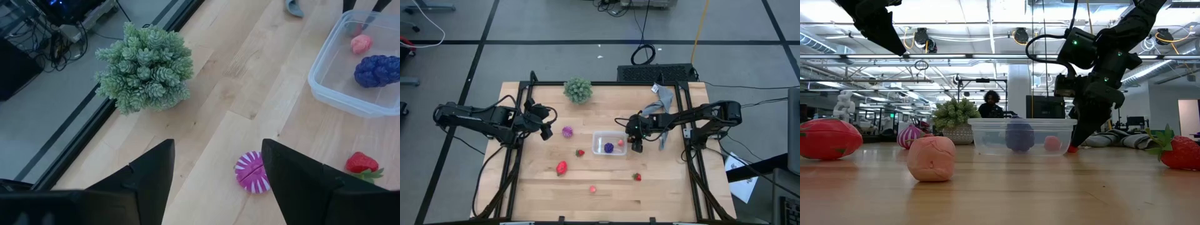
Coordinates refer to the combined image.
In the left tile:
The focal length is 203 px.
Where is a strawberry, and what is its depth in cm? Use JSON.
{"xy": [363, 164], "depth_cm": 24.6}
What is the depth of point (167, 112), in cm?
37.6
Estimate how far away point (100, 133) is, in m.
0.387
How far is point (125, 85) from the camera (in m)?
0.281
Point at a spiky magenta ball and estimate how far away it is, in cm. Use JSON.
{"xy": [252, 171], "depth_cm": 26.0}
